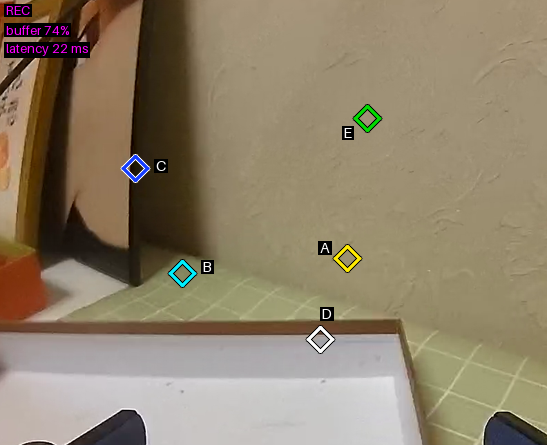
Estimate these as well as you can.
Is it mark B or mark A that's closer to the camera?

mark A

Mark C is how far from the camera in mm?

495 millimeters

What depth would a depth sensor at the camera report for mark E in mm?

411 millimeters

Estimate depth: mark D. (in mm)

333 millimeters

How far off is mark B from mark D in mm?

235 millimeters

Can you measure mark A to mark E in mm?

128 millimeters

